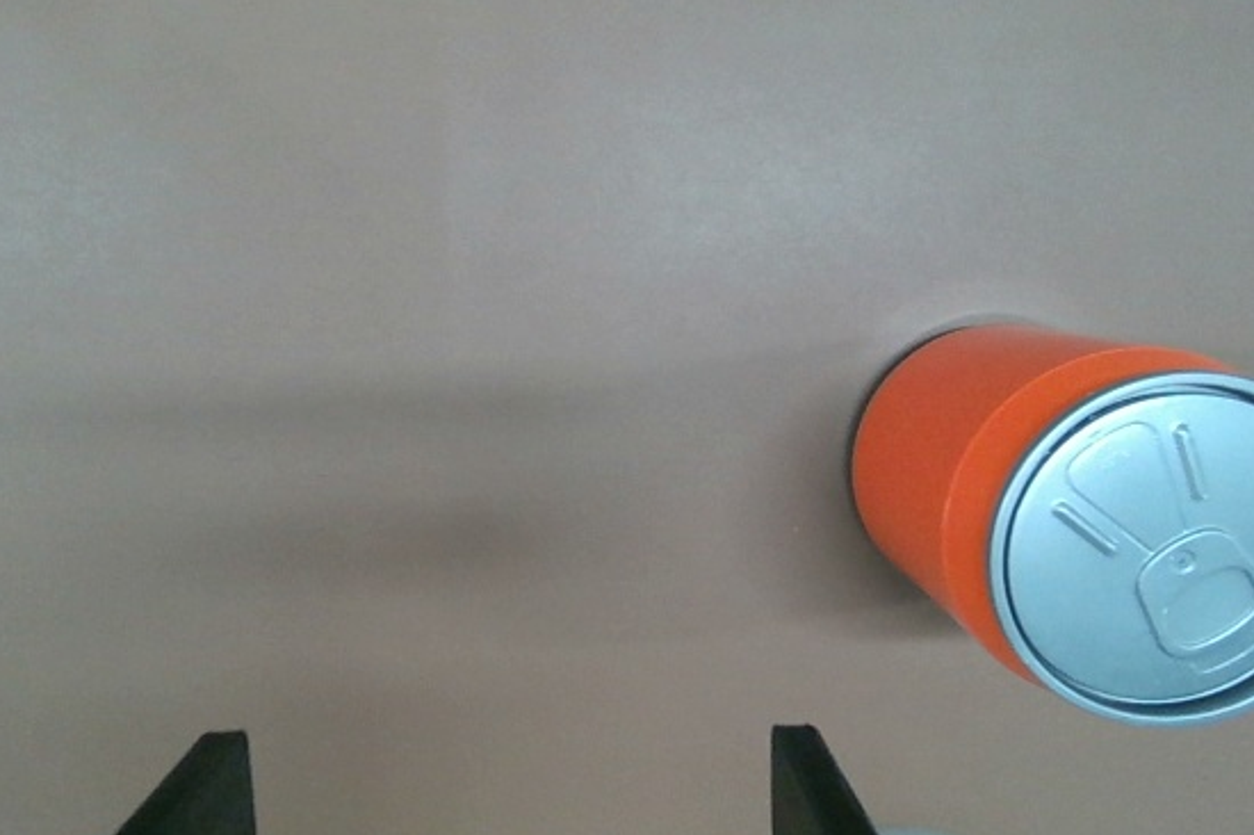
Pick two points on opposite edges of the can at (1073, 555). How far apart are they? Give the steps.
True size ≈ 17.9 cm
Edge pixels: (1073, 336), (1073, 701)
Size in pixels = 701 - 336 = 365 px
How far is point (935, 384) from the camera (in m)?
0.507
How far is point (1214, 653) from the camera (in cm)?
40.2
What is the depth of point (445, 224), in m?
0.586
